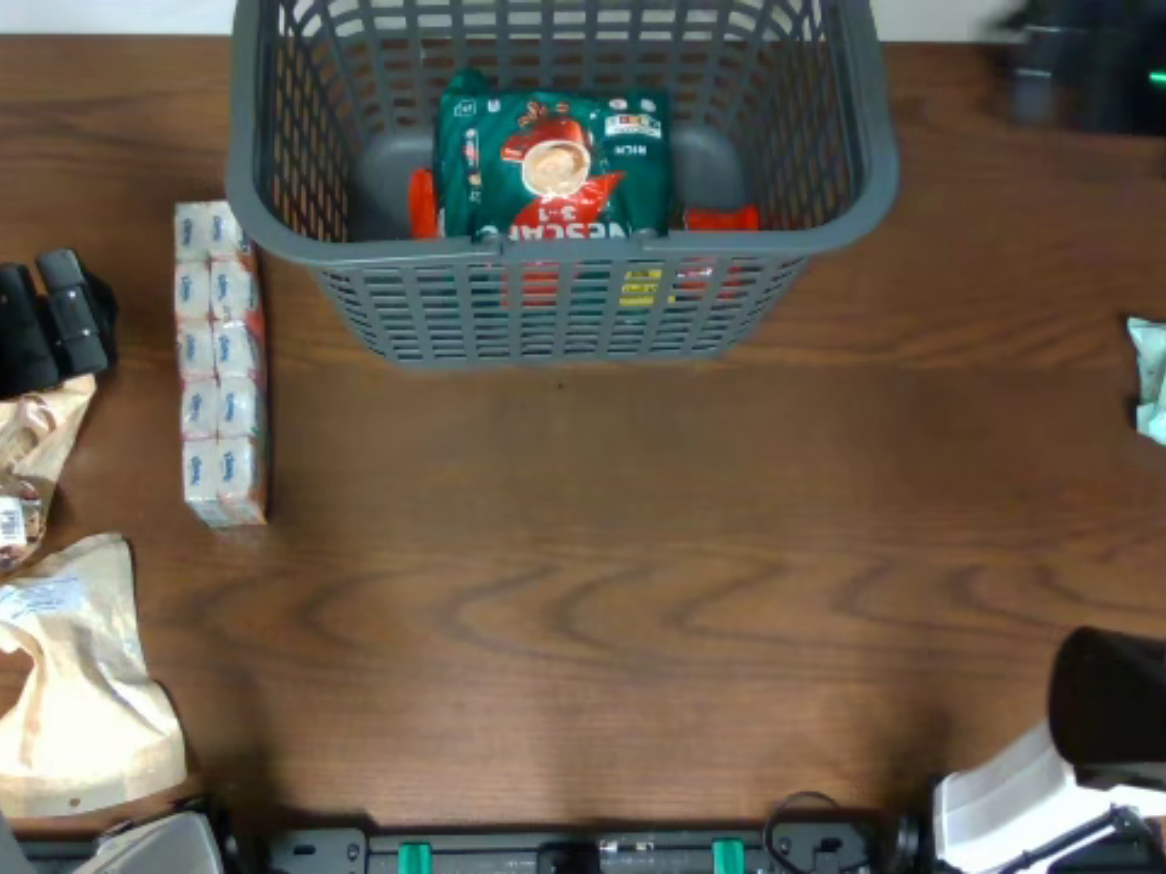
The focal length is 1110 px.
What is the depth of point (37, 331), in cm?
56.9
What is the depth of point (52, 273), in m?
0.588
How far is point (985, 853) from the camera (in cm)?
63.8
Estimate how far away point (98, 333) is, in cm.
59.1
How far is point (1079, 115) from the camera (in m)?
0.555
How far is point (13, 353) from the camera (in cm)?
57.1
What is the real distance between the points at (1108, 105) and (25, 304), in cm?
55.5
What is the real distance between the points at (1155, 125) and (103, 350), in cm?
54.5
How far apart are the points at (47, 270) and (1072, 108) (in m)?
0.533
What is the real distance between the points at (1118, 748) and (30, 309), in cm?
54.6
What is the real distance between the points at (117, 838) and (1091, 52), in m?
0.692
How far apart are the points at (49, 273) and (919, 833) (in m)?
0.619
